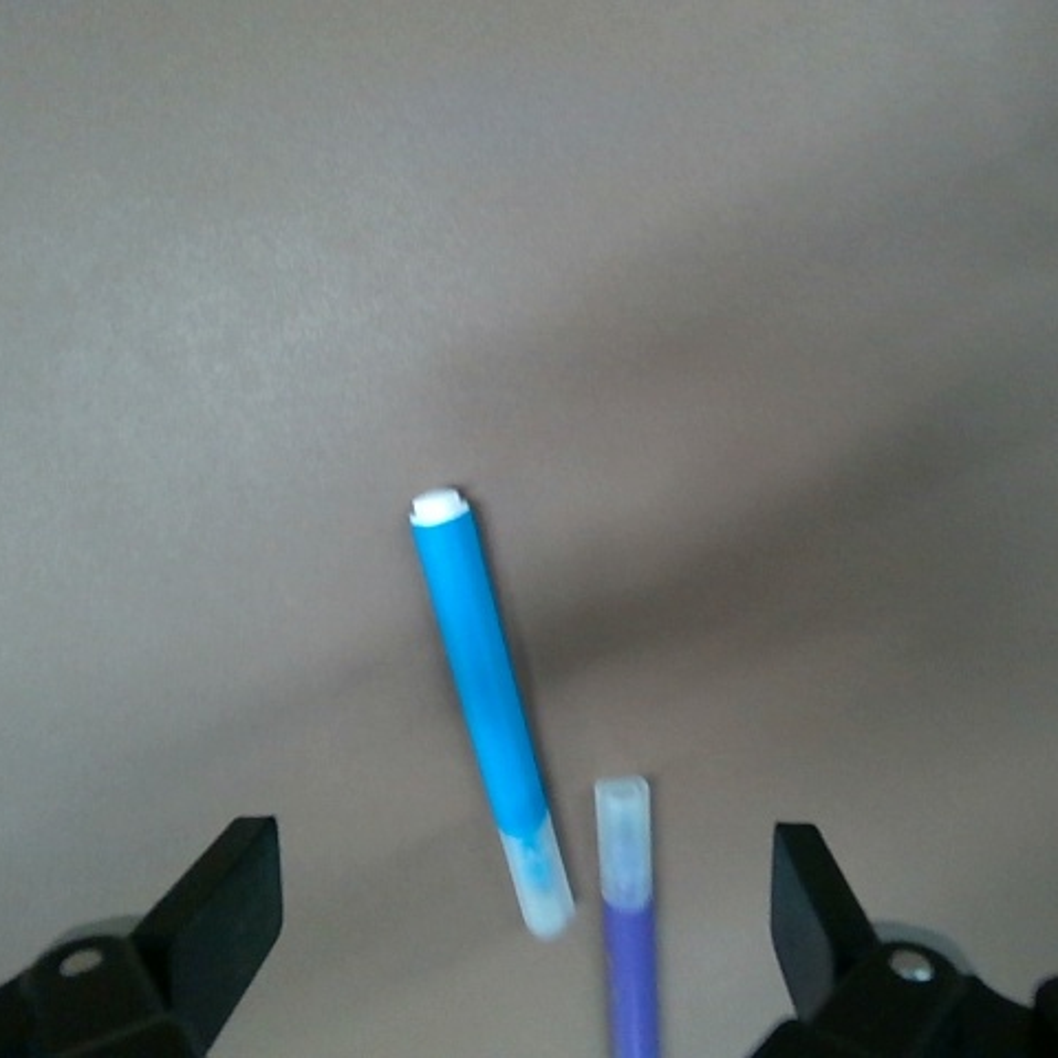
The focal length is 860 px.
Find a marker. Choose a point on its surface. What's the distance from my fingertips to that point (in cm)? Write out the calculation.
Where the fingertips would meet: pixel (535, 843), depth ≈ 16.4 cm
Marker: pixel (441, 519), depth ≈ 21.9 cm
Forward = object depth − fingertip depth = 21.9 − 16.4 = 5.5 cm
Right of the fingertips ≈ -2.8 cm
Down from the fingertips ≈ -6.3 cm
Straight-line distance = √(forward² + right² + down²) = √(5.5² + (-2.8)² + (-6.3)²) = 8.8 cm
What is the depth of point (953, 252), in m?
0.216
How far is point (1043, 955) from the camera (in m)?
0.268
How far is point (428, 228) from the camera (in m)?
0.211
